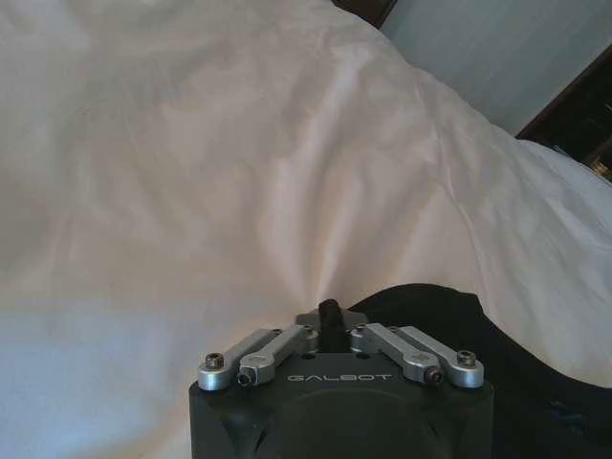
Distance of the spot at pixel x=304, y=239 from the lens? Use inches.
10.0 in or so.
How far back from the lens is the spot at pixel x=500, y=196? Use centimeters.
Depth: 61.3 cm.
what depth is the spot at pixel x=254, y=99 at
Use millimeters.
That's 355 mm.
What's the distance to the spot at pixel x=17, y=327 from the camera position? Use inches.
Roughly 5.2 in from the viewpoint.
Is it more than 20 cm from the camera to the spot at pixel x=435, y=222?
yes
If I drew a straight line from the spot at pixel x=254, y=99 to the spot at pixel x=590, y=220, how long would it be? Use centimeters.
It comes to 84.9 cm.
